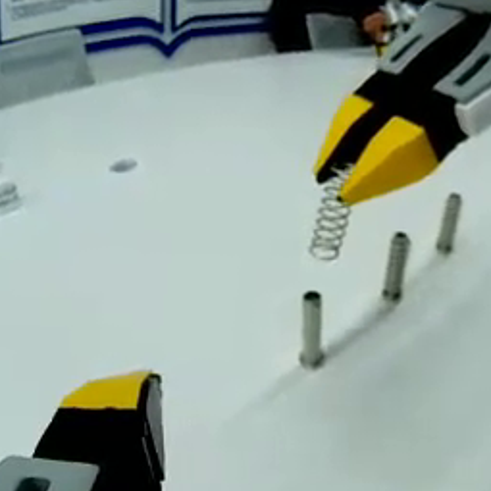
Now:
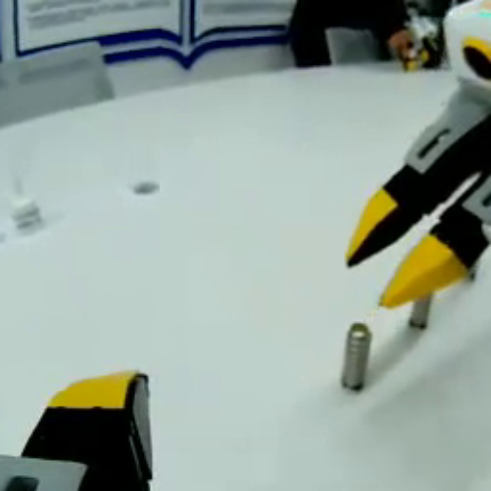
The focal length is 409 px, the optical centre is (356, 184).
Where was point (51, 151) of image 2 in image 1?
[30, 134]
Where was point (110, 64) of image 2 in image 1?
[92, 53]
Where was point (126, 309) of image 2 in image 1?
[98, 281]
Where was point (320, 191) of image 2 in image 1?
[296, 167]
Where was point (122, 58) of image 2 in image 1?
[103, 47]
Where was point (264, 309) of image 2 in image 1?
[236, 279]
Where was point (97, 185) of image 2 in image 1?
[74, 165]
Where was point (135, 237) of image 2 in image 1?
[110, 213]
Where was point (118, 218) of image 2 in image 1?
[94, 195]
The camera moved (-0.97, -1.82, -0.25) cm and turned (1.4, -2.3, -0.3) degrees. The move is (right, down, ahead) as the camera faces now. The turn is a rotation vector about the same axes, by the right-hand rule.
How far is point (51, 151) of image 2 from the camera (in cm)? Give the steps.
Match in image 1: (30, 134)
Lens distortion: too large to triangulate
Estimated depth ≈ 58.4 cm
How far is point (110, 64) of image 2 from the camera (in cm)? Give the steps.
Match in image 1: (92, 53)
Lens distortion: too large to triangulate
Estimated depth ≈ 180.7 cm
